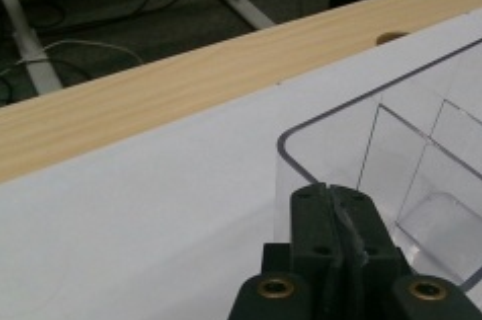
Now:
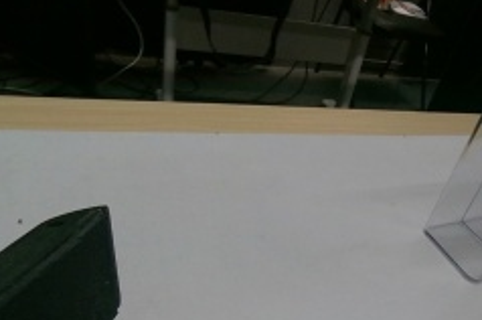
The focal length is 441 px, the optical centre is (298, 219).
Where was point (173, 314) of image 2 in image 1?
out of view
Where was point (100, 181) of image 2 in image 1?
out of view
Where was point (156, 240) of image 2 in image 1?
out of view
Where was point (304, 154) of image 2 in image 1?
[122, 184]
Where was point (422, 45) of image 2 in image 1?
out of view
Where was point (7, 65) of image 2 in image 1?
out of view
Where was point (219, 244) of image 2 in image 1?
out of view
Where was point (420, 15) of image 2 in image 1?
out of view
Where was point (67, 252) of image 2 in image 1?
on the gripper
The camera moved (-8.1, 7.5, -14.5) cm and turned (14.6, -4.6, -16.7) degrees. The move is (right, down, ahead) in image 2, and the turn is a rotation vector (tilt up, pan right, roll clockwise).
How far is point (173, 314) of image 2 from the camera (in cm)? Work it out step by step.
In image 1: out of view, so can't triangulate
Depth by eye ≈ 23.1 cm
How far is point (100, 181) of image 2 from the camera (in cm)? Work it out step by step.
In image 1: out of view, so can't triangulate
Depth by eye ≈ 30.1 cm
